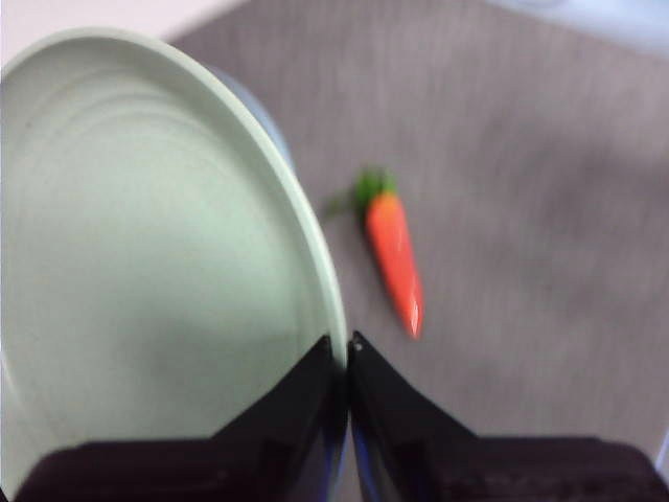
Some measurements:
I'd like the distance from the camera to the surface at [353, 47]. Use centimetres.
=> Roughly 70.9 cm.
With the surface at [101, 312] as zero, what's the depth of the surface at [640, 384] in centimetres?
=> Roughly 22.9 cm.
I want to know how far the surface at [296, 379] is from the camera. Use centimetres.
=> Roughly 10.1 cm.
